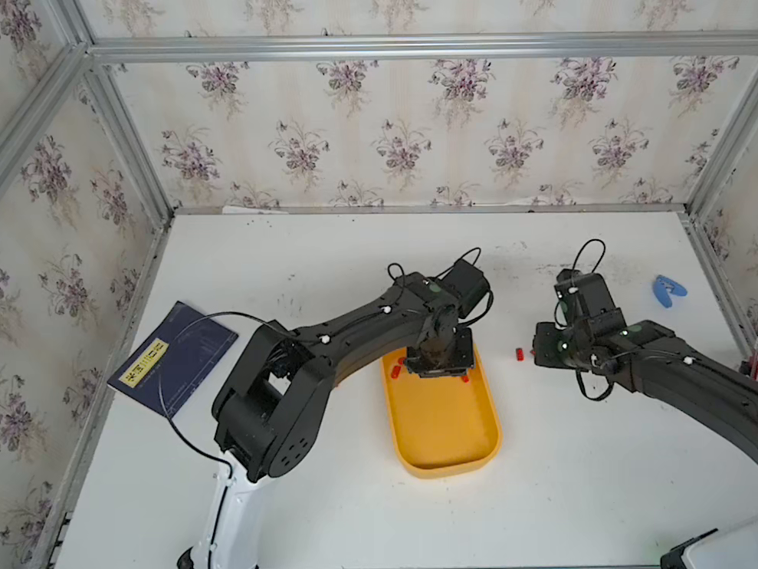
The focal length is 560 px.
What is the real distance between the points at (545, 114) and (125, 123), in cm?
81.1
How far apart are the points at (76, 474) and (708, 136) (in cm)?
131.8
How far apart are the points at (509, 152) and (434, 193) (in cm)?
18.5
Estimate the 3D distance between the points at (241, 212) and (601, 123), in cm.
78.9
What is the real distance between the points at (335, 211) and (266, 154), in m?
0.195
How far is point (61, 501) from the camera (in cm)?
88.6
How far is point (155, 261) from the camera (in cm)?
120.0
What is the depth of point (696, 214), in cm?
126.4
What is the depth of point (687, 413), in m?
0.575
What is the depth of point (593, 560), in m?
0.794
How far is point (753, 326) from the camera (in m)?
1.098
